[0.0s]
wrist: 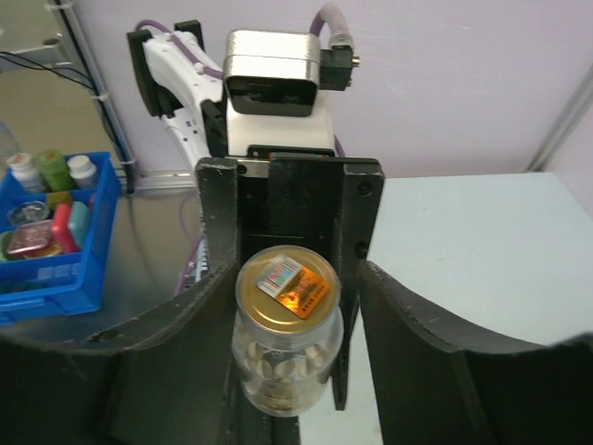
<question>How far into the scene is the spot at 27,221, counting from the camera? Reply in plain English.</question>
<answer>The depth of the spot at 27,221 is 69.4 centimeters.</answer>
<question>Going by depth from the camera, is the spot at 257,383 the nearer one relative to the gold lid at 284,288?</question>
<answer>No</answer>
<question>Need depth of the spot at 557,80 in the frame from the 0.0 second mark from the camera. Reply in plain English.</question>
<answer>The camera is separated from the spot at 557,80 in the frame from the 0.0 second mark by 78.2 centimeters.</answer>
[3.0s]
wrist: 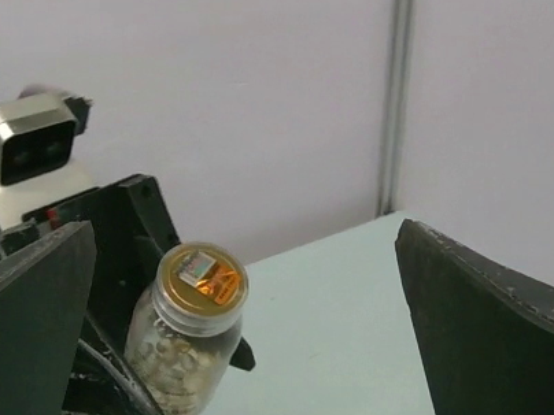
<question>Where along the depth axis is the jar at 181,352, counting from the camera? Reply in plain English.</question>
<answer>Seen from the camera, the jar at 181,352 lies at a depth of 23.4 centimeters.</answer>
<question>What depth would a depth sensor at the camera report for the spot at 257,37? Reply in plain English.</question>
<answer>The depth of the spot at 257,37 is 85.4 centimeters.</answer>
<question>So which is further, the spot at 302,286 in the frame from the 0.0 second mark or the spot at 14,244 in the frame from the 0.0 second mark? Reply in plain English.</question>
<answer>Comparing the spot at 302,286 in the frame from the 0.0 second mark with the spot at 14,244 in the frame from the 0.0 second mark, the object at greater depth is the spot at 14,244 in the frame from the 0.0 second mark.</answer>
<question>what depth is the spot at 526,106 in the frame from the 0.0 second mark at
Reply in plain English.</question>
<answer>The distance from the camera to the spot at 526,106 in the frame from the 0.0 second mark is 82.3 centimeters.</answer>
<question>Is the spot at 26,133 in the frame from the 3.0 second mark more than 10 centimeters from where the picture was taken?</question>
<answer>Yes</answer>
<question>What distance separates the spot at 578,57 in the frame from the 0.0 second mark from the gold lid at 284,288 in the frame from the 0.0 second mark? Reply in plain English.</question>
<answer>The real-world distance between the spot at 578,57 in the frame from the 0.0 second mark and the gold lid at 284,288 in the frame from the 0.0 second mark is approximately 92.3 centimeters.</answer>
